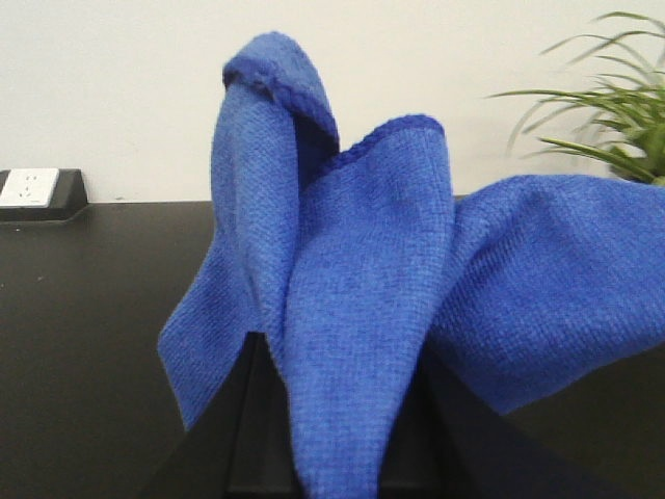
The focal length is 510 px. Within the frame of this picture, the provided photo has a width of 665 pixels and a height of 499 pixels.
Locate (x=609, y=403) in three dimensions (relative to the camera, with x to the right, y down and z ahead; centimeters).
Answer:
(24.6, 15.2, 46.0)

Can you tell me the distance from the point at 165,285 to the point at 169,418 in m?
0.251

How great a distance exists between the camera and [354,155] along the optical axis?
123mm

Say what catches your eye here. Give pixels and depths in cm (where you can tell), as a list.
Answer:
- blue cloth (354,301): 10.0 cm
- green plant (608,110)

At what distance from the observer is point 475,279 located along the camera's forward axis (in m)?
0.115

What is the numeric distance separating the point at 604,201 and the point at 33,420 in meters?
0.474

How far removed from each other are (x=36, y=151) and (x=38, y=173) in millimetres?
41

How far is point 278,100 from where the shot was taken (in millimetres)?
115

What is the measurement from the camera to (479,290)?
0.115 meters

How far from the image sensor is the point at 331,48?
88.4 cm

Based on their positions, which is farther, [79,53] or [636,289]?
[79,53]

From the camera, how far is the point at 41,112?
90.5 centimetres

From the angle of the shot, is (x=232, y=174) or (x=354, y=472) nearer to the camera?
(x=354, y=472)

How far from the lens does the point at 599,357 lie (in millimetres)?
115

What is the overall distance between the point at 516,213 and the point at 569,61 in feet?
3.048

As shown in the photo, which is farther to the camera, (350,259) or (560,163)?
(560,163)

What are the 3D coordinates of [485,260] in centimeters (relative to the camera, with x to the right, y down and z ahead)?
(3.4, 0.6, 11.4)

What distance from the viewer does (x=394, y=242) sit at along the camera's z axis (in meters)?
0.109
